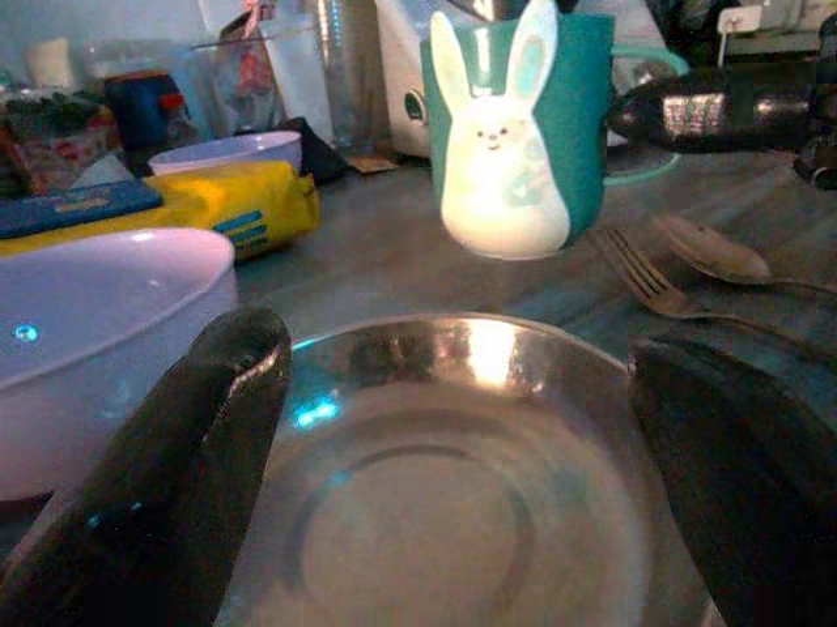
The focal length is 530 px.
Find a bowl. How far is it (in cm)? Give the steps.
Location: (289, 149)
Opposite edges: (158, 155), (300, 149)
Span in the image = sqrt((300 - 158)**2 + (155 - 149)**2) = 142 px
True span ~ 14.1 cm
Depth = focal length * true span / span in the image = 530 * 14.1 / 142 = 52.6 cm
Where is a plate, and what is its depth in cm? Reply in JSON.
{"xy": [461, 476], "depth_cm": 17.1}
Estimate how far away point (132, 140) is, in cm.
53.2
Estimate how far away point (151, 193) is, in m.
0.348
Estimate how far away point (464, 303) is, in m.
0.283
